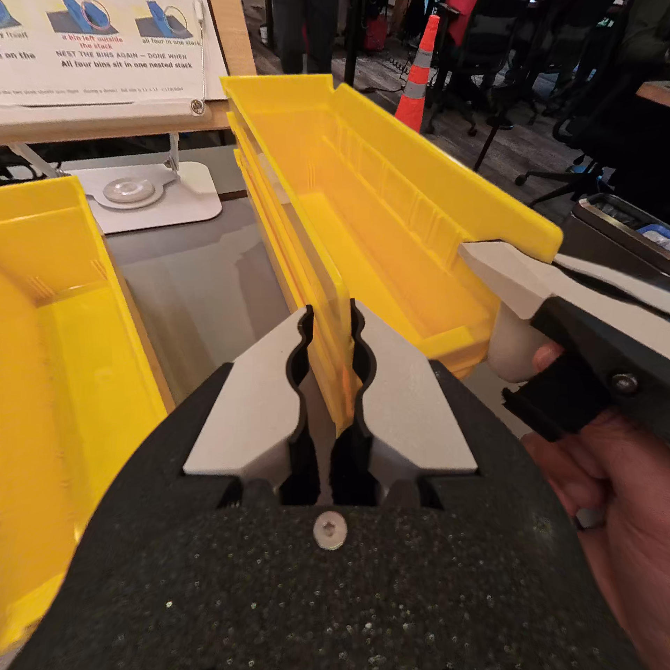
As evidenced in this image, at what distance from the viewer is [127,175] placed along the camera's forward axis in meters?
0.42

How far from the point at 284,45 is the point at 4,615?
258.3 centimetres

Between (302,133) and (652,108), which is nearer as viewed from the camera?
(302,133)

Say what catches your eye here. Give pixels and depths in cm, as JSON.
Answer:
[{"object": "separate yellow bin", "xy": [54, 326], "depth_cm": 27.0}, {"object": "dark container", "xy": [616, 224], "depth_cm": 99.9}]

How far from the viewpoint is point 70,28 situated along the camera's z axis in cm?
23.7

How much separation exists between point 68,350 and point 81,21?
28.3cm

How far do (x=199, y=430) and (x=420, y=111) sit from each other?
1989 millimetres

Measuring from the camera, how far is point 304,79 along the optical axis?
0.849 feet

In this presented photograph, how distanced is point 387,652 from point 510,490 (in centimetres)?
3.9

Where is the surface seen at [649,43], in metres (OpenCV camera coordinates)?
(1.239, -1.147, 1.107)

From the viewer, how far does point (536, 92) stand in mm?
3190

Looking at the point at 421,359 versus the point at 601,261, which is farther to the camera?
the point at 601,261

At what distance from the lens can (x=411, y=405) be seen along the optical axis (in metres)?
0.08

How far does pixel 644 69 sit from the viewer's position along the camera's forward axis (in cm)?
114.7

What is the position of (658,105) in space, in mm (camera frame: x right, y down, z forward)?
(1324, -940, 1150)

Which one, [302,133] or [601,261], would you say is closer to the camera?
[302,133]

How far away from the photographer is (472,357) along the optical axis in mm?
170

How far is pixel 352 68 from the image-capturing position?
2.25 metres
